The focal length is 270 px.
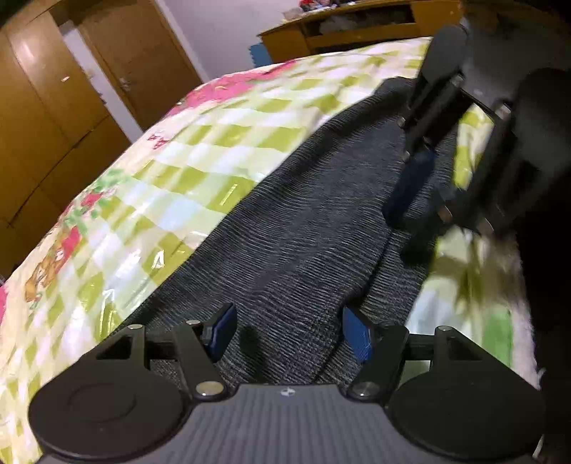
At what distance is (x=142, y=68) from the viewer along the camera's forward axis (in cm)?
193.8

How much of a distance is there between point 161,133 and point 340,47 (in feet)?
3.126

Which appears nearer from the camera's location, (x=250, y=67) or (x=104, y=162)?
(x=104, y=162)

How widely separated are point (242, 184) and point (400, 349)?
10.32 inches

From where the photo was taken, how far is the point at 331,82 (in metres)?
0.426

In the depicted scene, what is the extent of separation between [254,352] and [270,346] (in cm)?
1.0

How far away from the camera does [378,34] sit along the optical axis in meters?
0.810

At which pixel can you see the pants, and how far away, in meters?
[303,214], 0.217 meters

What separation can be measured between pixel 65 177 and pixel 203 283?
2139 mm

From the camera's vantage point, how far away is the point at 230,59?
6.853ft

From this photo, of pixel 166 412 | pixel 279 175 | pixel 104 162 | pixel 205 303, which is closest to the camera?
pixel 166 412

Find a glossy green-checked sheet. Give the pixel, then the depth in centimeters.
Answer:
(178, 161), 43.4 centimeters

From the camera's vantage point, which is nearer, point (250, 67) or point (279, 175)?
point (279, 175)

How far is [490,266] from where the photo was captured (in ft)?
0.416

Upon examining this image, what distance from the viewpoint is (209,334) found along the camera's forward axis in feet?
0.315

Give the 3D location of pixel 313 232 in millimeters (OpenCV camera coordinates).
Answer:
(20, -10, 198)

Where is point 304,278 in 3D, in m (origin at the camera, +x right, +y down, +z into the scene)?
(0.012, 0.020, 0.167)

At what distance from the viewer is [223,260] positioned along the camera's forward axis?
0.694ft

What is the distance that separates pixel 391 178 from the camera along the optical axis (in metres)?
0.200
